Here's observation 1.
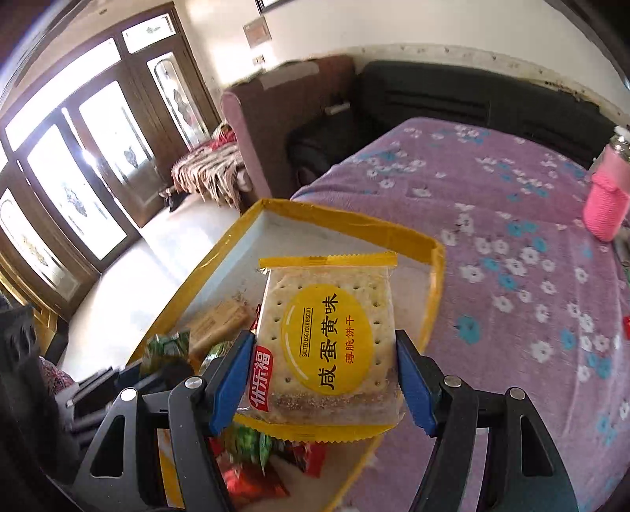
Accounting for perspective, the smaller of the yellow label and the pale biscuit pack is the yellow label.
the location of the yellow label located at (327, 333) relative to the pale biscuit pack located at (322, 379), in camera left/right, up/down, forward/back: 0.2 cm right, 1.8 cm up and 1.1 cm forward
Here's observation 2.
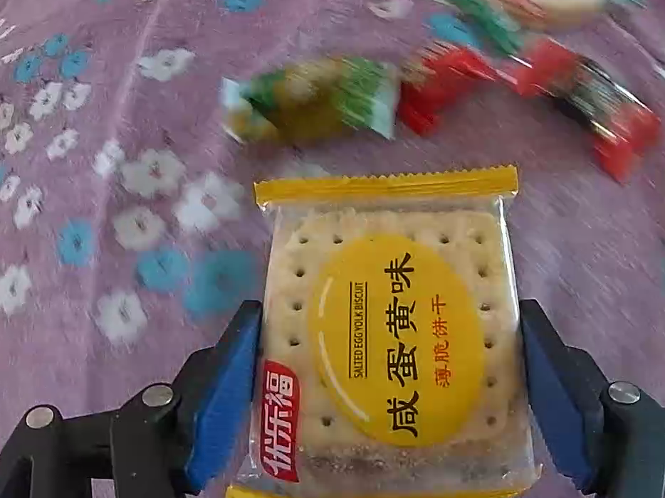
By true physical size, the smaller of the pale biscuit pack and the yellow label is the yellow label.
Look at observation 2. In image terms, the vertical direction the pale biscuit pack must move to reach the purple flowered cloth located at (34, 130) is up.
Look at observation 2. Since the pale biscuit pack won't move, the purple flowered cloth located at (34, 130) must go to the right in the image to meet it.
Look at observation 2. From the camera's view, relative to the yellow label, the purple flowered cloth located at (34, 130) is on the left.
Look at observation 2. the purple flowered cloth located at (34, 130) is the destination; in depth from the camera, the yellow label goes farther
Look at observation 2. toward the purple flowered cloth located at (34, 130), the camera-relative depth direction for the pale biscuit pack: farther
